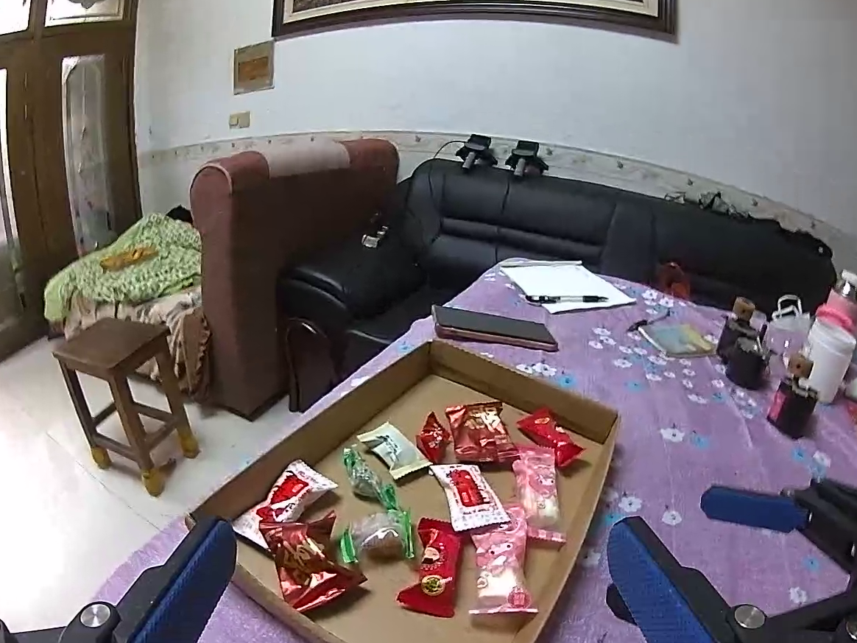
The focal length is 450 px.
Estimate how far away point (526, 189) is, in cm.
154.2
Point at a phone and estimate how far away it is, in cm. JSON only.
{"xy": [463, 325], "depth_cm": 54.9}
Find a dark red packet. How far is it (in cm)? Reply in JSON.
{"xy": [540, 425], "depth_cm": 39.3}
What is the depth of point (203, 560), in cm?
8.8
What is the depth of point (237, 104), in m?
2.062
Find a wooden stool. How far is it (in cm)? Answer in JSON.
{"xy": [111, 348], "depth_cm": 108.6}
